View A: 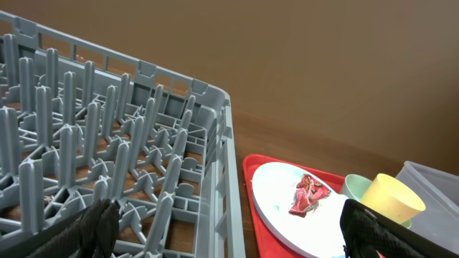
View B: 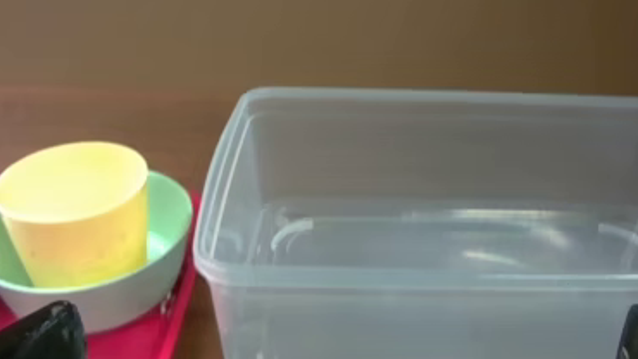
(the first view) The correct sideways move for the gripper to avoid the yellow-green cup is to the left.
